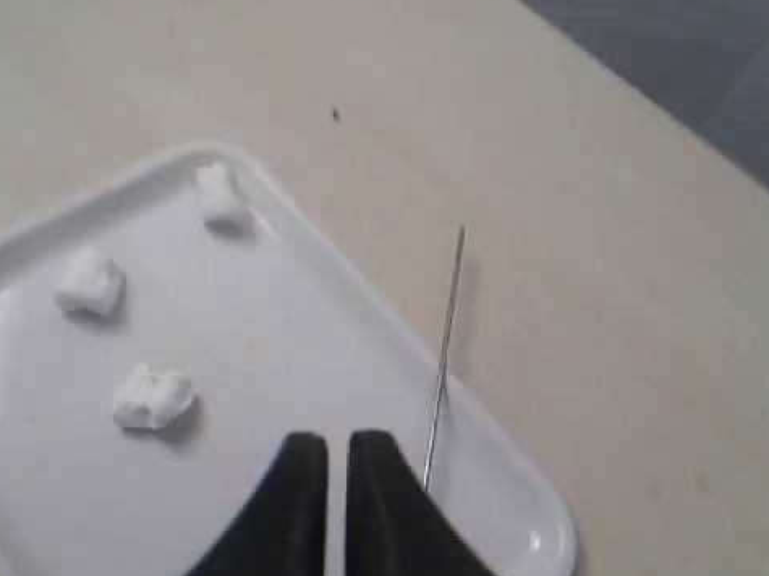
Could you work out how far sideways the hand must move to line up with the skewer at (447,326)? Right: 5.4 cm
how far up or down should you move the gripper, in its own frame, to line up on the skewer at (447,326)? Down: 8.7 cm
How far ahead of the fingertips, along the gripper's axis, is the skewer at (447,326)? 25.5 cm
